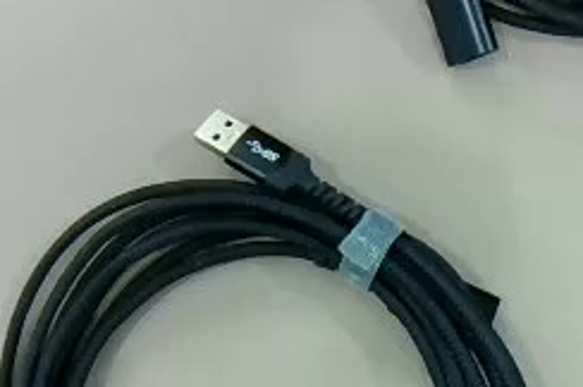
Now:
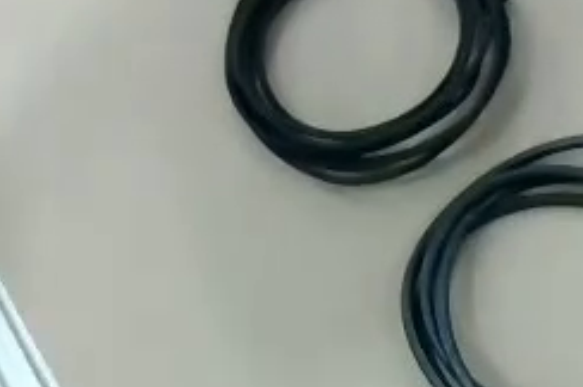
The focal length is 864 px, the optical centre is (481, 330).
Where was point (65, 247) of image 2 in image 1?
out of view
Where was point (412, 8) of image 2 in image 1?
[325, 350]
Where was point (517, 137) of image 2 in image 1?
out of view
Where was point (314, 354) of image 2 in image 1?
out of view
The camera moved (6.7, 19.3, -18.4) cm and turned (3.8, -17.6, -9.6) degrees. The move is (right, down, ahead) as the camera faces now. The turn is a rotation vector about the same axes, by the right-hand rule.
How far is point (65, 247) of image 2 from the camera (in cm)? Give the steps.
Same point in image 1: out of view, so can't triangulate
Depth ≈ 43.0 cm
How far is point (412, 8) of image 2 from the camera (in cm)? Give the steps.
Same point in image 1: (325, 350)
Lens distortion: too large to triangulate
Depth ≈ 43.6 cm
